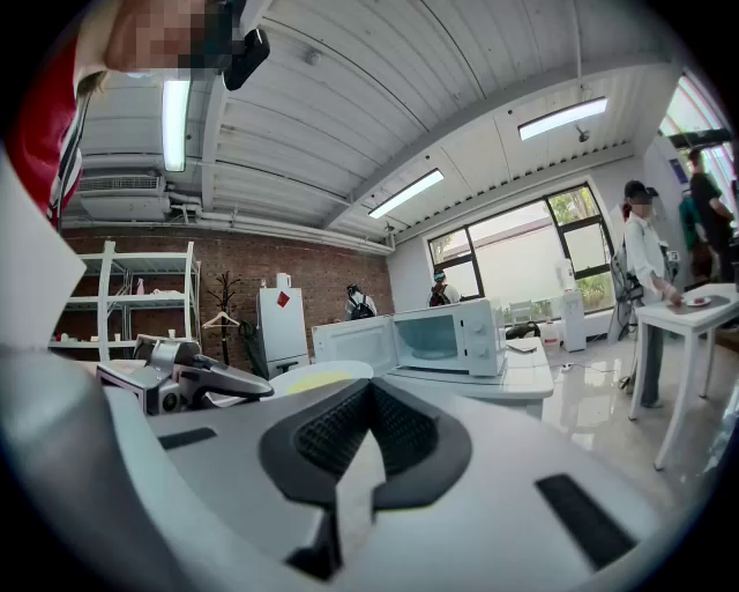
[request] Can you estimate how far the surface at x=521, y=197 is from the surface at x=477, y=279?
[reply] 1.54 m
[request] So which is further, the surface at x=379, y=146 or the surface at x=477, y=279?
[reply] the surface at x=477, y=279
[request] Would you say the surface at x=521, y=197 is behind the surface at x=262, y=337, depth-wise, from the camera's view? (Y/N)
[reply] Y
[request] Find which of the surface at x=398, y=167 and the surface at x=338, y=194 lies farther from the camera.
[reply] the surface at x=338, y=194
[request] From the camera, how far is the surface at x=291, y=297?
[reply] 1.88 m
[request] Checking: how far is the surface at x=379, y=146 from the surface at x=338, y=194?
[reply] 0.90 m
